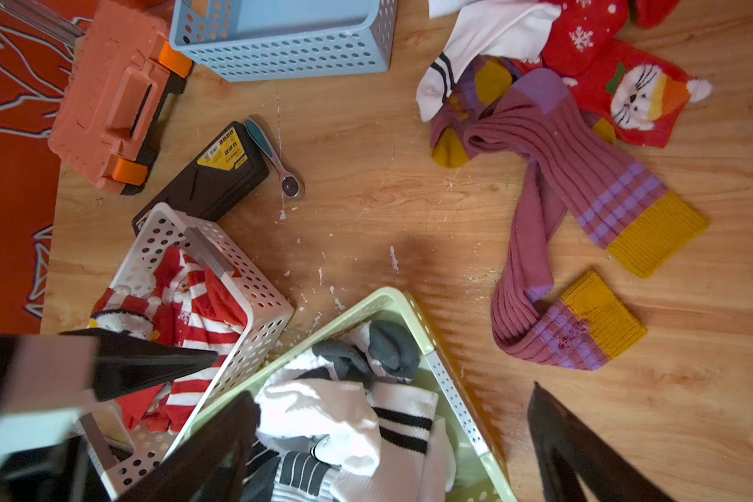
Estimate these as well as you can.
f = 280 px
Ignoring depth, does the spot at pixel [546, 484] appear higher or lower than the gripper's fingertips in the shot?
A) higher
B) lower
B
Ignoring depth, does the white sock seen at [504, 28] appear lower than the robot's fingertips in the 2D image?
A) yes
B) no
B
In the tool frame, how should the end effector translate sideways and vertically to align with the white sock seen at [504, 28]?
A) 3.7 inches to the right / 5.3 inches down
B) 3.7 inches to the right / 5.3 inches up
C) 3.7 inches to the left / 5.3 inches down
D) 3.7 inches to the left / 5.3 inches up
B
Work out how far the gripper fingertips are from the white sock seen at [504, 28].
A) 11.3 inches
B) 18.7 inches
A
